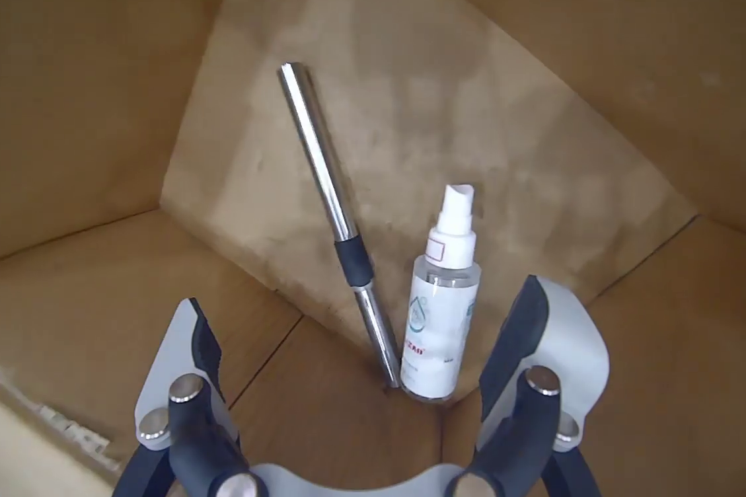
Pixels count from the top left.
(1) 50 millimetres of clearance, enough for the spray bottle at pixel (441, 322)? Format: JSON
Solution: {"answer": true}
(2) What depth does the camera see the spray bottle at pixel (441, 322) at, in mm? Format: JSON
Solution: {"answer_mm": 198}
